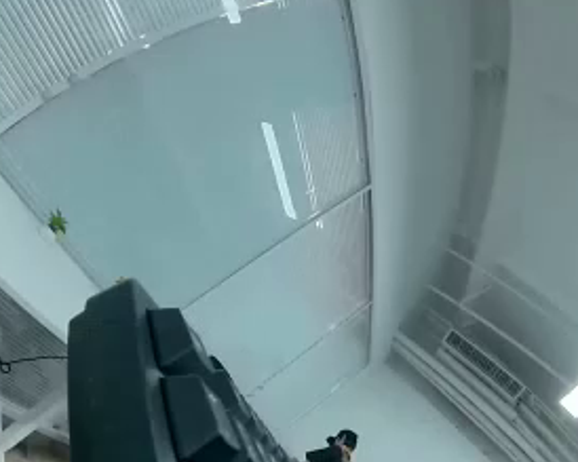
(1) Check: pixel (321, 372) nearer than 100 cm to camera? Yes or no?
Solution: no
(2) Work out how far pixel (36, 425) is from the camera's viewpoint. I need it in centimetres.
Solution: 83.2 cm
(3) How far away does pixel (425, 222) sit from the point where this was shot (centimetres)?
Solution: 271.7 cm
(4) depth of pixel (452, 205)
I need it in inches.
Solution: 114.2 in
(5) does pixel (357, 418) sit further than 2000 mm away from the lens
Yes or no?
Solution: yes
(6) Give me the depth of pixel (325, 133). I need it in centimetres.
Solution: 170.6 cm
